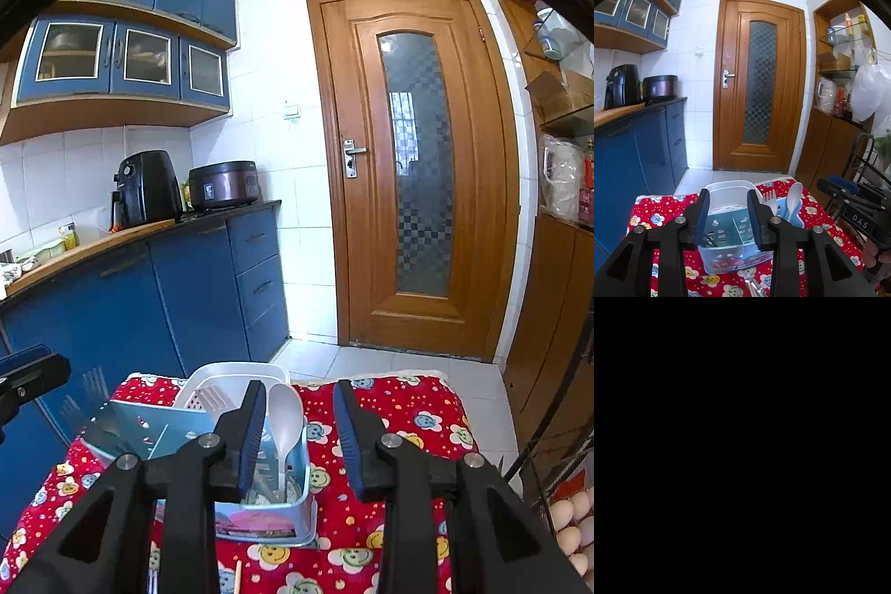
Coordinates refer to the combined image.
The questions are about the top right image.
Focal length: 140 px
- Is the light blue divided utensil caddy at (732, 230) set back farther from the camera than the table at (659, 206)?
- no
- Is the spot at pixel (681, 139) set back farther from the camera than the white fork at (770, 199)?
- yes
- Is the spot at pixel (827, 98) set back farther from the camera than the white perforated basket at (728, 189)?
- yes
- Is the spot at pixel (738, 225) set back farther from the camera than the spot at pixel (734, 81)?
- no
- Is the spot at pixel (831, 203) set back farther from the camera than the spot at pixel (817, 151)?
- no
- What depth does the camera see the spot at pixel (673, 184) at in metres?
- I'd estimate 1.100 m.
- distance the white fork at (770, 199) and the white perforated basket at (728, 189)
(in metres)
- Around 0.162 m, point to point.
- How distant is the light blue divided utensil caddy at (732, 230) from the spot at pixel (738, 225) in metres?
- About 0.015 m apart.
